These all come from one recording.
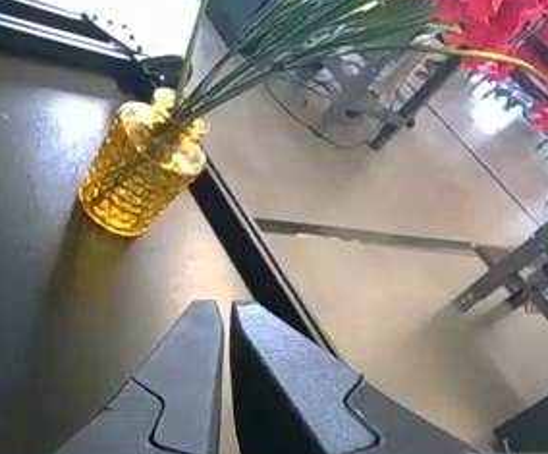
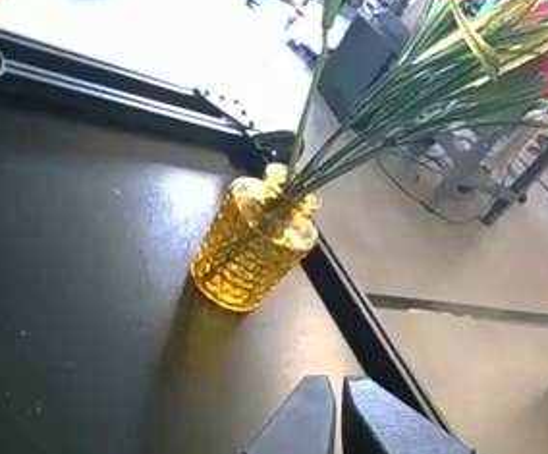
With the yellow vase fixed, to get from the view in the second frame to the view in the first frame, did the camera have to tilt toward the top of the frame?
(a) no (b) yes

a

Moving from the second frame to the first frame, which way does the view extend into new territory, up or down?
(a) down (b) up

a

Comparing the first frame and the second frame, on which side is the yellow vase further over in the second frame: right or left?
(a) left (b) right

b

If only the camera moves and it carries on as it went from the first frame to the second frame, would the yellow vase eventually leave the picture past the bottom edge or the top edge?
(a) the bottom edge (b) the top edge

a

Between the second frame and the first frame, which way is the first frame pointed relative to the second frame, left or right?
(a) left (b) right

b

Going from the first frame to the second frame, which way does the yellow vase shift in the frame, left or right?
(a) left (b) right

b

